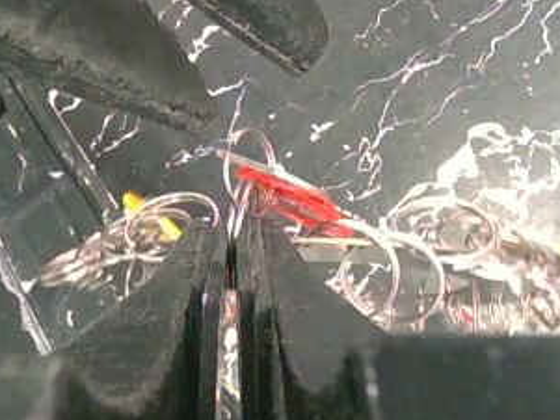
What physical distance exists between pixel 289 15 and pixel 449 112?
13.24 inches

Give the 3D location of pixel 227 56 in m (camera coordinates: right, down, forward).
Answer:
(-0.034, -0.099, 0.466)

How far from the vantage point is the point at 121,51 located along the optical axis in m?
0.12

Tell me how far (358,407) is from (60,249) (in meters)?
0.45

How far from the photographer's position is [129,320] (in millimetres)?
91

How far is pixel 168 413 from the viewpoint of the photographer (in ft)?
0.21

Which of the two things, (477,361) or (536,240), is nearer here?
(477,361)

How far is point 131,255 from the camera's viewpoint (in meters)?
0.45

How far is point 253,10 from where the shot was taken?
0.11m

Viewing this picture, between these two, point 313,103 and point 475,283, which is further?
point 313,103

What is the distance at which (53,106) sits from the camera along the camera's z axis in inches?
19.08

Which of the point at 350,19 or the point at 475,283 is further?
the point at 350,19

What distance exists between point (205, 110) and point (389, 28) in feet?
1.10

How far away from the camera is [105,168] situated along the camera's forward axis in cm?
46.9

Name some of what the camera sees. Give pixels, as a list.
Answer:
- red key (287, 197)
- keyring (395, 264)
- yellow key (166, 225)

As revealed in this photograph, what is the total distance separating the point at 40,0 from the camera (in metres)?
0.11

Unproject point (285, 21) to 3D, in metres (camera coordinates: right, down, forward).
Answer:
(0.001, -0.030, 0.113)

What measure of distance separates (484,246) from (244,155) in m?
0.15
